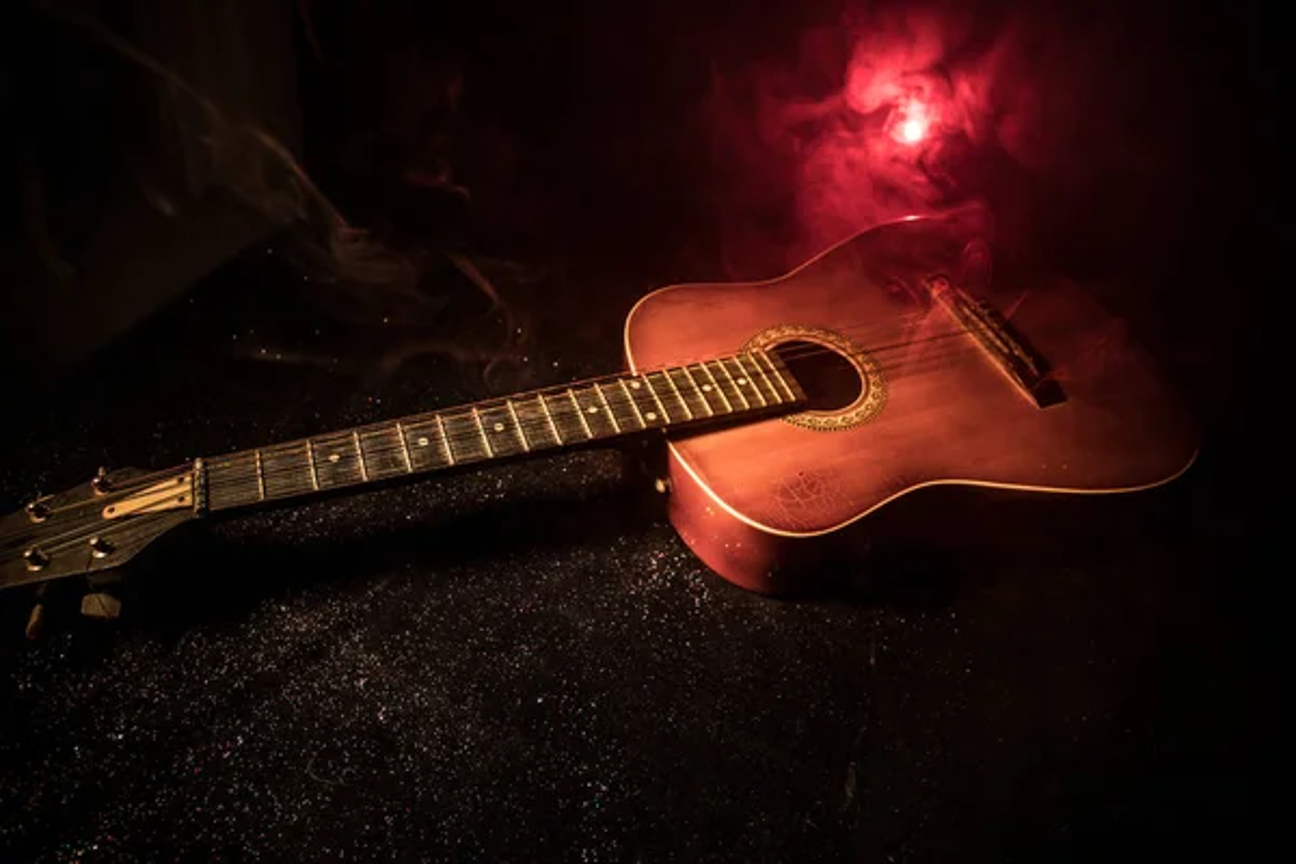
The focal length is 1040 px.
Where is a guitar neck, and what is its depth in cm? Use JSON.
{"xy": [502, 428], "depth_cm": 72.2}
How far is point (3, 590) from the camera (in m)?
0.602
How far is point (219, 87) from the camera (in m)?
0.887
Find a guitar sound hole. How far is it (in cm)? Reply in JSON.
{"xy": [821, 374], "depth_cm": 88.2}
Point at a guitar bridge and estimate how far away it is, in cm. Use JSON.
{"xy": [1001, 342], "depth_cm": 84.7}
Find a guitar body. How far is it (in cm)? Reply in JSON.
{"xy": [897, 398], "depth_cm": 80.0}
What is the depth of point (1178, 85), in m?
0.915
